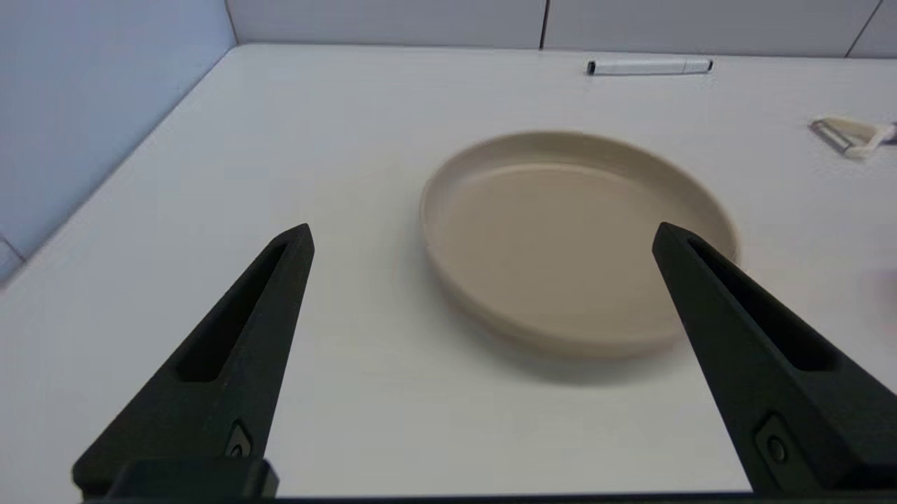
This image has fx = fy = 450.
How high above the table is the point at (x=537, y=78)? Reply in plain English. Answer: It's 0.000 m up.
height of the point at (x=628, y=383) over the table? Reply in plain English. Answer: It's 0.000 m up.
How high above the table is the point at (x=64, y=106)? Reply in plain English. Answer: Its height is 0.060 m.
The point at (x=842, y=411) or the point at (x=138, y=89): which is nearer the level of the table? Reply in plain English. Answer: The point at (x=138, y=89) is lower.
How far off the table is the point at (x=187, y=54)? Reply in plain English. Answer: Its height is 0.033 m.
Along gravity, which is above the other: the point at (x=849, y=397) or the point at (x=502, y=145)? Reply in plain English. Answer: The point at (x=849, y=397) is higher.
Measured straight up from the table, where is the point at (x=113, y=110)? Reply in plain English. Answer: Its height is 0.035 m.
